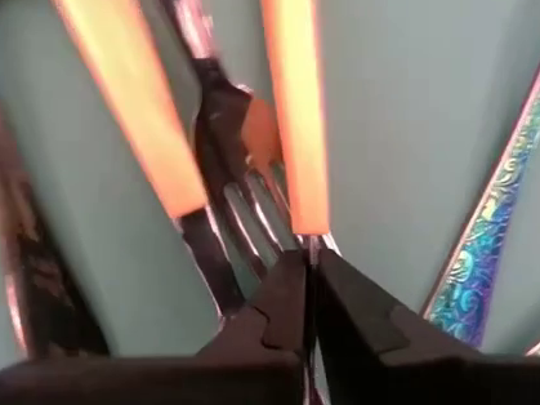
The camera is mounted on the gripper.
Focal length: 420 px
Query: Is the spot at pixel (472, 71) more than 5.2 centimetres from where the picture was taken?
Result: Yes.
Query: Guess how far the spot at pixel (387, 296) is from the lens. Round it.
Result: 8 centimetres.
Query: Compute the depth of the spot at pixel (361, 214) in camera coordinates. Round it.
Result: 11 centimetres.
Query: Find the distance between the spot at pixel (331, 170) and the camera. Round it.
Result: 11 centimetres.
Query: How far apart are the spot at pixel (361, 214) and the spot at pixel (236, 226) in real space, point to point? Round it.
Result: 3 centimetres.
Query: Can you tell if the spot at pixel (236, 226) is more than 6 centimetres away from the camera?
Result: Yes.
Query: how far between the spot at pixel (387, 296) and the spot at pixel (472, 71)
Round it.
Result: 8 centimetres.
